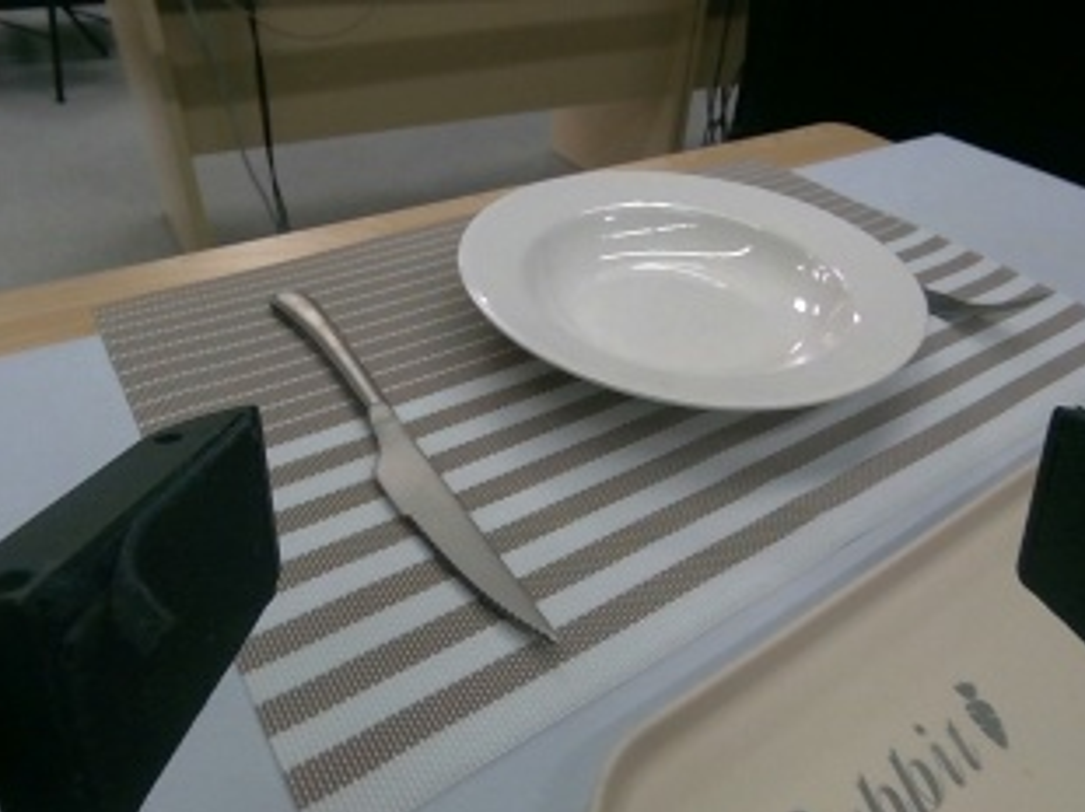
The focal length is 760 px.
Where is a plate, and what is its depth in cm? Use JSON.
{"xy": [687, 288], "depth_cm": 39.4}
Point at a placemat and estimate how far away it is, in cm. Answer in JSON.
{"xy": [656, 509], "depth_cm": 27.8}
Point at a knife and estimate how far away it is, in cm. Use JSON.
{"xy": [411, 481], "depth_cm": 27.7}
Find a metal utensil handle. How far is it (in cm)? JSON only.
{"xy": [295, 306], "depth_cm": 35.6}
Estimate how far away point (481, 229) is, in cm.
36.3
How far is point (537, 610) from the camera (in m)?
0.234
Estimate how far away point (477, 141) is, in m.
2.496
